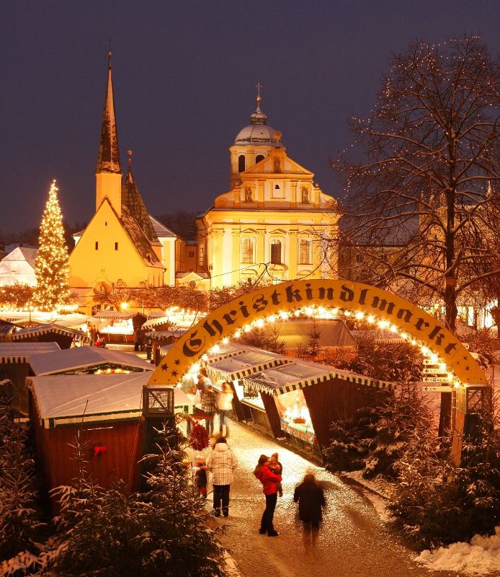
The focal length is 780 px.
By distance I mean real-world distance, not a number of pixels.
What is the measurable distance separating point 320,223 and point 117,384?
175 feet

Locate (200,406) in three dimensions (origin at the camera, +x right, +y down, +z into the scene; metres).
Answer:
(-1.05, 2.51, 16.52)

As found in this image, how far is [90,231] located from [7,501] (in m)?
57.0

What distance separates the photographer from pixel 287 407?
677 inches

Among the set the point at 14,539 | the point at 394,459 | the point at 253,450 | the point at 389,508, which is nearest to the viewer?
the point at 14,539

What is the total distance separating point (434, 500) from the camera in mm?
10062

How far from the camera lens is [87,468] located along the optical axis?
429 inches

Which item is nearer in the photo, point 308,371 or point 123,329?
point 308,371

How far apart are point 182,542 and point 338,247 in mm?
8360

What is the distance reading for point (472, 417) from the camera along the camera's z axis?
11.3 metres

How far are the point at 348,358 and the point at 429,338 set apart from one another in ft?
46.0

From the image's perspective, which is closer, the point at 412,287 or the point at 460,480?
the point at 460,480

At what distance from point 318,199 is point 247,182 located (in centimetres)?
623

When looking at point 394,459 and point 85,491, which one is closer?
point 85,491

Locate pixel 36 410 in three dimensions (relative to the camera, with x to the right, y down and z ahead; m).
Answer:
(-3.48, 1.98, 12.63)

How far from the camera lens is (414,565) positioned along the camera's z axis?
9.40 m

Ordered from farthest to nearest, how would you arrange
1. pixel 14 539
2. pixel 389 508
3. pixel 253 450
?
pixel 253 450 → pixel 389 508 → pixel 14 539

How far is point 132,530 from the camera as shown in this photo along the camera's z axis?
776 centimetres

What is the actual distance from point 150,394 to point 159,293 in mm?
43291

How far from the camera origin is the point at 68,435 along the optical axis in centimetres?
1089

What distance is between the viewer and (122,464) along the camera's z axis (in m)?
11.2

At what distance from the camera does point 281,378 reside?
15.1m

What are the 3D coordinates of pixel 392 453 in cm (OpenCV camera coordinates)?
(244, 282, 1327)
